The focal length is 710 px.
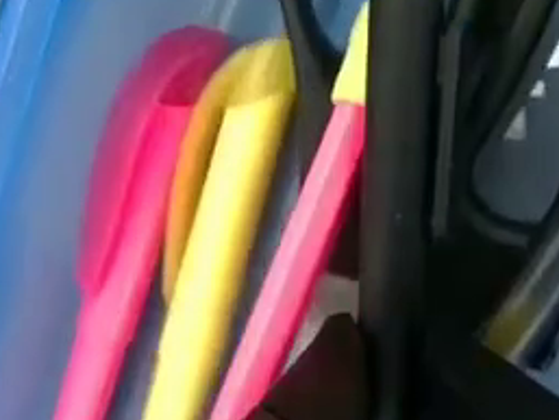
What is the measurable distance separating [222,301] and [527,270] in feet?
0.163

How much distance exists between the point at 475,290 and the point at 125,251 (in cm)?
6.3

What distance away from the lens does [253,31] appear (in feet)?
0.409

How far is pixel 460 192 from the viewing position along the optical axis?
0.320 ft

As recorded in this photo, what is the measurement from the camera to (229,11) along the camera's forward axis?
12.7 cm

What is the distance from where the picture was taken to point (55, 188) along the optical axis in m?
0.145

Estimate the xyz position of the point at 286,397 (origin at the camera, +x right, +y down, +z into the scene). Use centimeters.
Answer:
(0.1, 2.0, 7.6)

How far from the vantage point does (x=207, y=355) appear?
0.388ft

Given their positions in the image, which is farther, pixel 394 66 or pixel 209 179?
pixel 209 179

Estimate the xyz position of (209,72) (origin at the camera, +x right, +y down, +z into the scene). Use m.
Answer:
(-0.012, -0.023, 0.122)

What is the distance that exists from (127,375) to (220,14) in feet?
0.230

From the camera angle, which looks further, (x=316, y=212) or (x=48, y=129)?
(x=48, y=129)

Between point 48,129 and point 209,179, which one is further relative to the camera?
point 48,129

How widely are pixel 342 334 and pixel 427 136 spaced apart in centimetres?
2.9

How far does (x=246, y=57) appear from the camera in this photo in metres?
0.117

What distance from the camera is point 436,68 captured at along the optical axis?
92 millimetres

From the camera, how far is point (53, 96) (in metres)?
0.144

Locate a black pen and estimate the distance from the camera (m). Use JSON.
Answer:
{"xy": [396, 133], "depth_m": 0.090}
